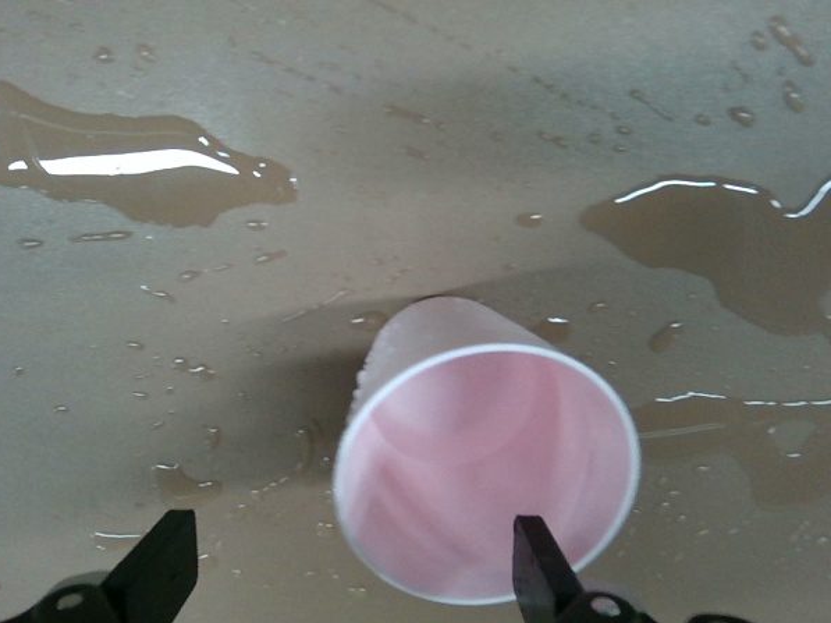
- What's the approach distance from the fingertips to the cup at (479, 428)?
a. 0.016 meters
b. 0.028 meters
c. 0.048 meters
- c. 0.048 meters
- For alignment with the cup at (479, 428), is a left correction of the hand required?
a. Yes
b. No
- b. No
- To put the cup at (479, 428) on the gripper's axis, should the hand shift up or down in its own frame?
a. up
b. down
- a. up
